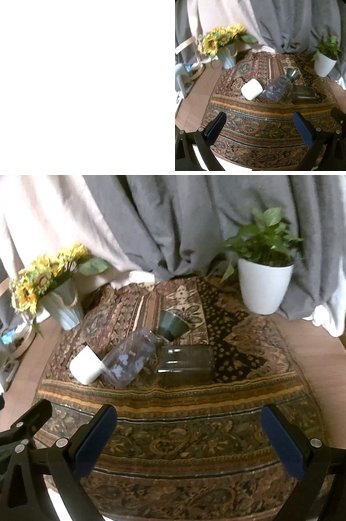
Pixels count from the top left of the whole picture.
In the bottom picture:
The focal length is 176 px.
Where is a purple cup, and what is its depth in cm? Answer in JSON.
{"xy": [130, 360], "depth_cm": 31.4}
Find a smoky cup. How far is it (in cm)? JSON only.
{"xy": [185, 365], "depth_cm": 30.1}
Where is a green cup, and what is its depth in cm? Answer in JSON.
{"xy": [172, 327], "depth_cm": 37.3}
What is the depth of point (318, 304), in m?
0.346
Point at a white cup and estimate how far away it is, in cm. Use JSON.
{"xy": [84, 367], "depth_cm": 31.6}
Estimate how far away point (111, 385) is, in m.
0.340
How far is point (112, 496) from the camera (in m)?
0.196
